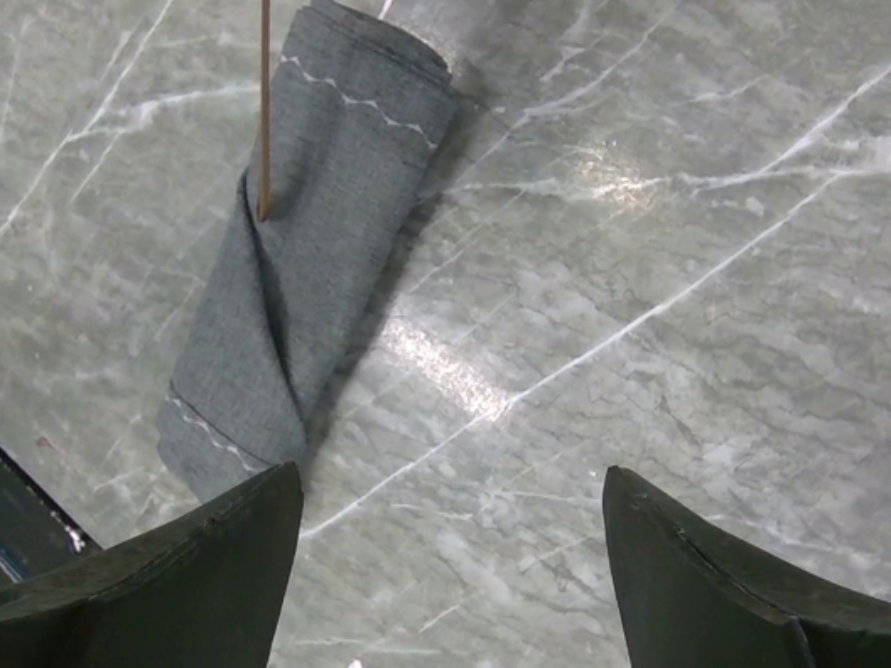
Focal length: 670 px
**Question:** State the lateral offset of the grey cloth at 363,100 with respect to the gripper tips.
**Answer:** Left by 4.4 centimetres.

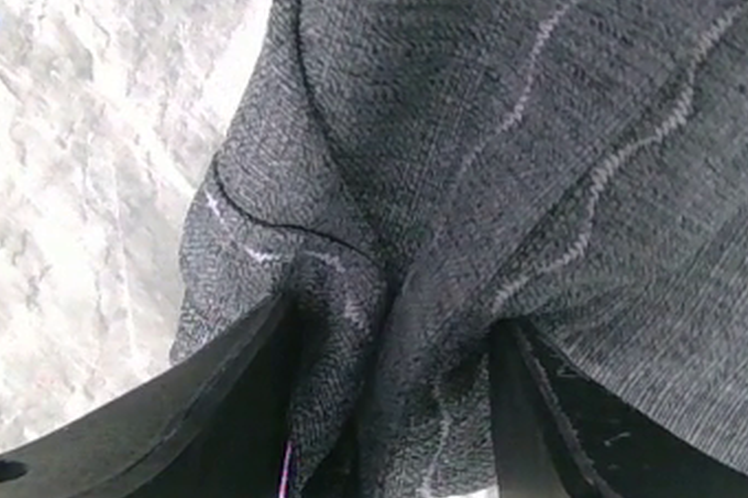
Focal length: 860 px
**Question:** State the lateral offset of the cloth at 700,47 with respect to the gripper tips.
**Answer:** Right by 4.5 centimetres.

